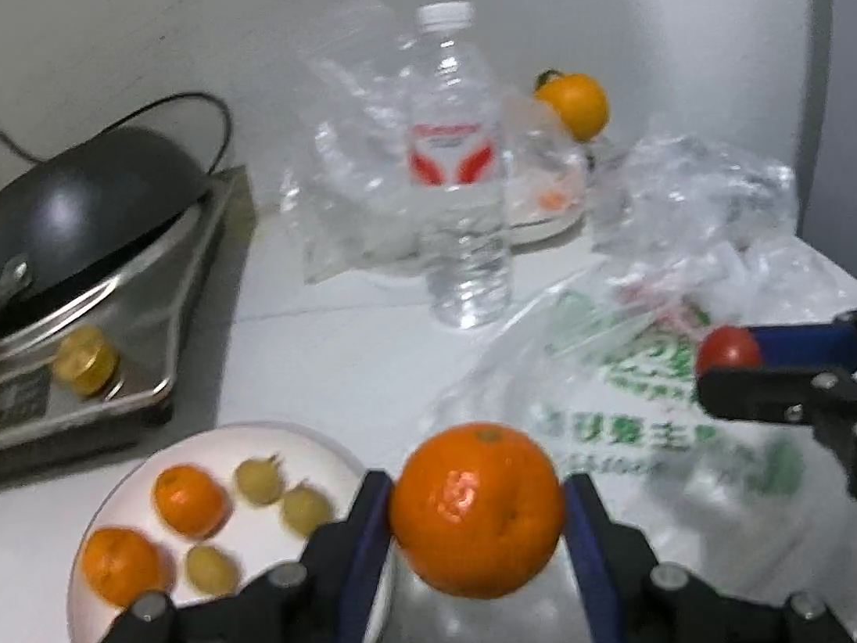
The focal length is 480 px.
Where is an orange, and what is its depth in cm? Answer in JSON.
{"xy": [475, 501], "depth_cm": 9.9}
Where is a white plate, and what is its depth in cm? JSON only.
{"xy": [253, 537], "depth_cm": 21.6}
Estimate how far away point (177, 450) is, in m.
0.231
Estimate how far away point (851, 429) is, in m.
0.087
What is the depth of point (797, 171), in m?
0.771
